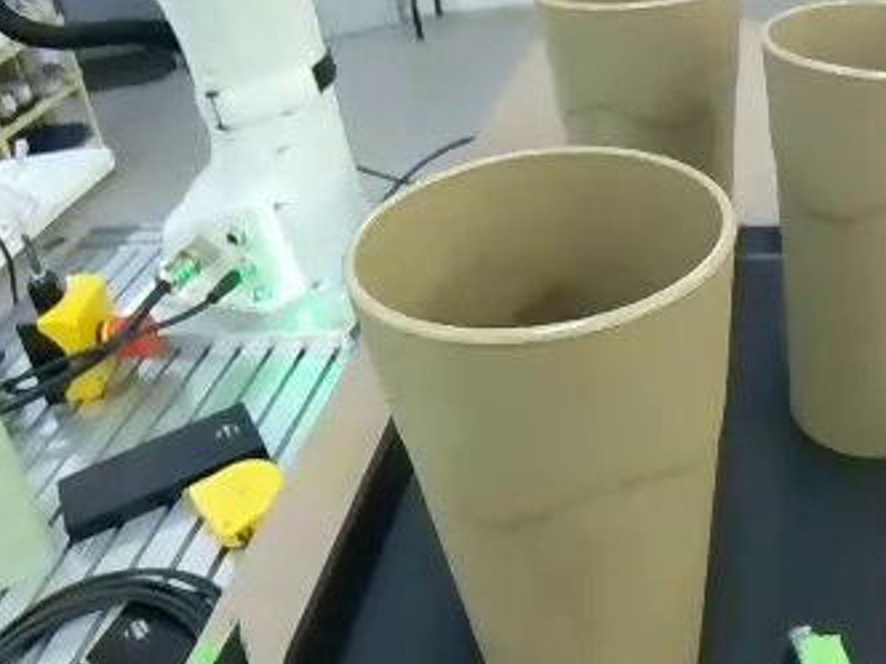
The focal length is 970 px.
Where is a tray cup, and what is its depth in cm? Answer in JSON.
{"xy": [641, 30], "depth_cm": 34.7}
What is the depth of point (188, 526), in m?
0.607
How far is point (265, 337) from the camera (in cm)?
76.7
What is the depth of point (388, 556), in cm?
35.4
